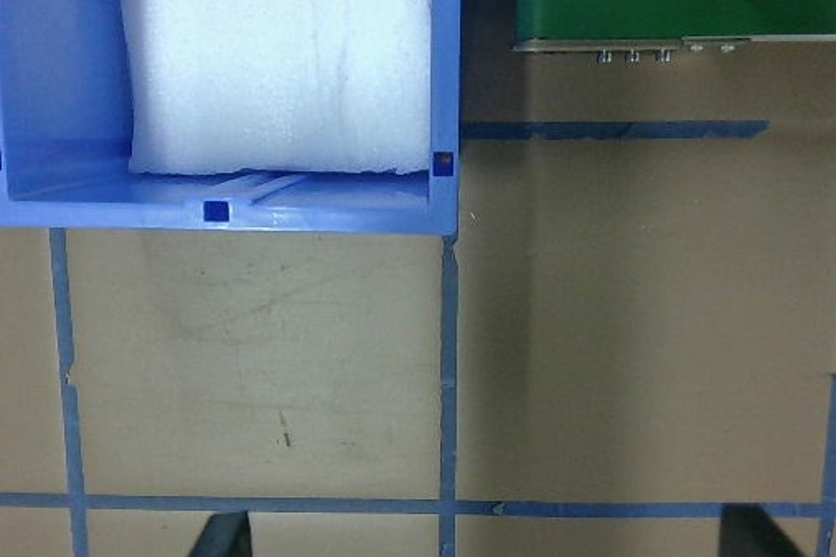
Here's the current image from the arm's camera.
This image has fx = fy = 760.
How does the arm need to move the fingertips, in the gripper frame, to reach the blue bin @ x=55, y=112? Left by 0.186 metres, up by 0.101 metres, forward by 0.210 metres
